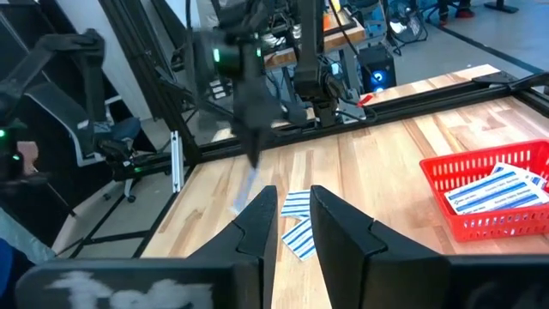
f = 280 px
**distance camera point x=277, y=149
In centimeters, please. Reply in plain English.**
The distance from the camera to point x=277, y=149 is 68.3 cm.

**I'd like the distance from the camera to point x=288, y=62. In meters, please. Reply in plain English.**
From where the picture was taken, point x=288, y=62 is about 1.704 m away.

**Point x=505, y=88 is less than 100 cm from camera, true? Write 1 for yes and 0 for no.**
1

